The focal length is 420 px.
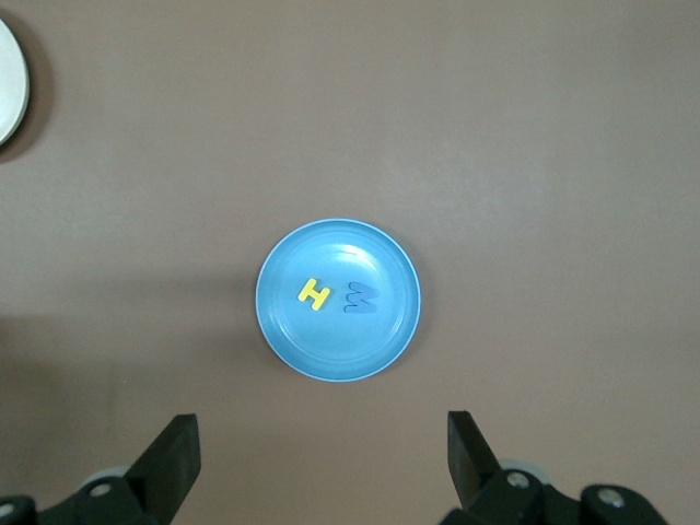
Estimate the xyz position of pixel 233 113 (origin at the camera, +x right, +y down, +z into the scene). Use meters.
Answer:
(-0.146, -0.186, 0.519)

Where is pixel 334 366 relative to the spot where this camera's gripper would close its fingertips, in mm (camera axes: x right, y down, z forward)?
(-12, 67, 358)

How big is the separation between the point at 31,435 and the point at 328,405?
0.402 m

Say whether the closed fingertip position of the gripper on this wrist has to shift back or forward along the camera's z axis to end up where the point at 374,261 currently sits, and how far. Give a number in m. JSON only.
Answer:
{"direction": "forward", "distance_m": 0.354}

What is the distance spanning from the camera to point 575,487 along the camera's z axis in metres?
0.533

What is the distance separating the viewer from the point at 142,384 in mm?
548

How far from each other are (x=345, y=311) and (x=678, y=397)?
42.7 centimetres

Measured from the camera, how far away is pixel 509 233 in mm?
515

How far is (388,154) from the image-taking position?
0.515 meters

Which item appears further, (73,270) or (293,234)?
(73,270)

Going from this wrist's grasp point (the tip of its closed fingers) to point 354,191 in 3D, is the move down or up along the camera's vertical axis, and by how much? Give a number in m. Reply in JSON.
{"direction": "up", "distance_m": 0.148}

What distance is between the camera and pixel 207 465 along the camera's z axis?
552mm

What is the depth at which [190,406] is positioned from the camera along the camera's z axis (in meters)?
0.547

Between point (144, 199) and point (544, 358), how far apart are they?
538mm

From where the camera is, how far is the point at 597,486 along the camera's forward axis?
0.325 ft

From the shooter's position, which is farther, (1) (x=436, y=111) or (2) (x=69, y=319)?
(2) (x=69, y=319)

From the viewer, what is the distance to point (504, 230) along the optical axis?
0.515 metres

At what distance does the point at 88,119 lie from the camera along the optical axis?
1.727 feet

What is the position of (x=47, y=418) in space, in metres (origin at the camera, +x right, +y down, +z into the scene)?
(-0.405, 0.205, 0.557)

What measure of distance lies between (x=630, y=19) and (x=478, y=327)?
0.405 meters

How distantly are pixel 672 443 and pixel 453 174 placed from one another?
433 millimetres

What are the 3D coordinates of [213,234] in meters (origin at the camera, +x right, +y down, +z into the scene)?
(-0.174, -0.037, 0.530)

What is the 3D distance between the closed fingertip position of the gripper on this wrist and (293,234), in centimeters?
35.5

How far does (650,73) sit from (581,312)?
0.293 m
